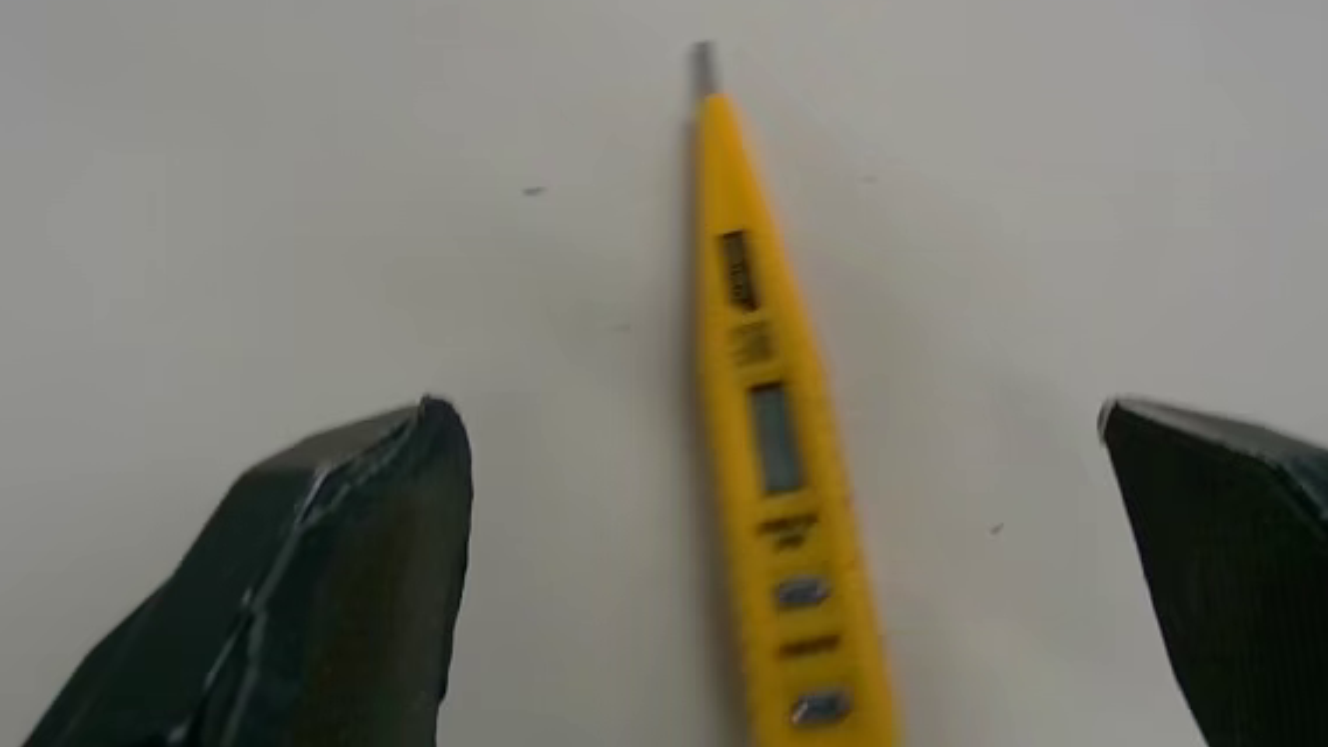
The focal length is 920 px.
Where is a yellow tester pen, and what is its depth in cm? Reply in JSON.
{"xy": [822, 724], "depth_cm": 11.4}
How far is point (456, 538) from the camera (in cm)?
9.2
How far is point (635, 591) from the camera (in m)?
0.12
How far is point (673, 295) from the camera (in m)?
0.14
